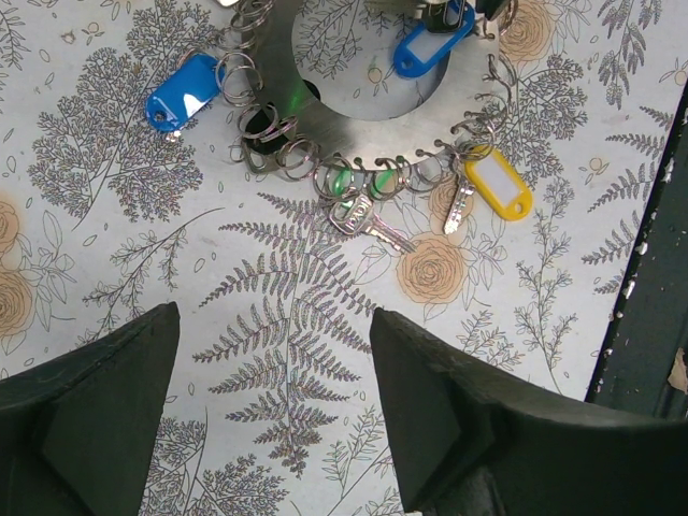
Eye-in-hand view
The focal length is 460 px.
If the blue tag near (189, 90) gets towed away from the middle of the image, which side goes last, left or right?
A) right
B) left
Answer: A
To tow the blue tag near (189, 90) farther from the yellow tag near (502, 188), which way should the robot drag it, right or left?
A) left
B) right
Answer: A
